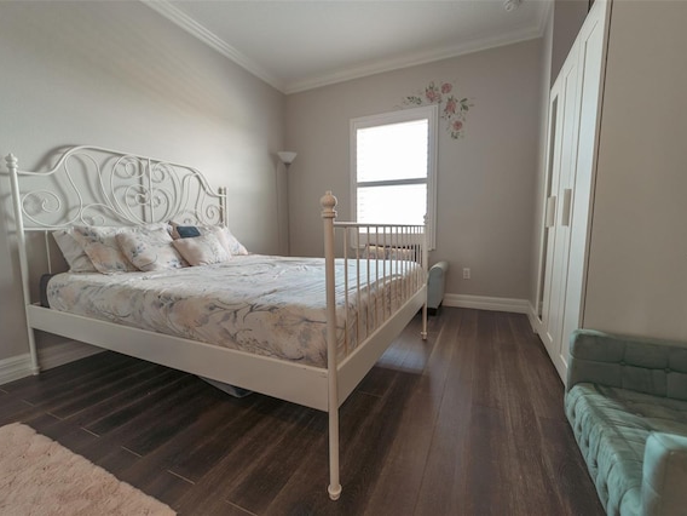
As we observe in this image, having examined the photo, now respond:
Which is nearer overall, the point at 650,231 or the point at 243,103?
the point at 650,231

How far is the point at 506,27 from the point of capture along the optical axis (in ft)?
9.17

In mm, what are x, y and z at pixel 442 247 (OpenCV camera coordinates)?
(1128, -118, 3402)

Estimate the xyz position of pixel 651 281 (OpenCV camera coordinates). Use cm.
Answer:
(128, 10, 123)

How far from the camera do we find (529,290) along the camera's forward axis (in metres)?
3.01

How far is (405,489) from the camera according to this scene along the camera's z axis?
3.48ft

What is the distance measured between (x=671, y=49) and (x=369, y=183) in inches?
106

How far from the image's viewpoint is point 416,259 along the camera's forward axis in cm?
247

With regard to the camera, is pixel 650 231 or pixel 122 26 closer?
pixel 650 231

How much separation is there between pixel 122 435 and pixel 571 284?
2317mm

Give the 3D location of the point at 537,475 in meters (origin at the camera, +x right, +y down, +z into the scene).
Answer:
(0.73, 0.81, 1.11)

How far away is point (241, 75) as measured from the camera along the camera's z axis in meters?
3.35

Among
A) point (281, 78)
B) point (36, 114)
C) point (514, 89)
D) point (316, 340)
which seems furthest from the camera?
point (281, 78)

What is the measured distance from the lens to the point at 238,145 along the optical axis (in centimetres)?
339

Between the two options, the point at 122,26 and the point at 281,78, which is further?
the point at 281,78

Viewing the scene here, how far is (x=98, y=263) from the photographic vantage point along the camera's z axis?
1.87m

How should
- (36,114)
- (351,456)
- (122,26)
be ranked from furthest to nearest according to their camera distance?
1. (122,26)
2. (36,114)
3. (351,456)

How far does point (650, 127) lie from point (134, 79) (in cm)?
325

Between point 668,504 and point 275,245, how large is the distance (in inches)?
149

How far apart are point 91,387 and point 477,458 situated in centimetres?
212

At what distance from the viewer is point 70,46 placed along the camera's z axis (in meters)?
2.01

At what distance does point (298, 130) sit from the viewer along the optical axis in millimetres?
3990

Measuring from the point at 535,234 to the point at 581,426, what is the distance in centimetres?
215
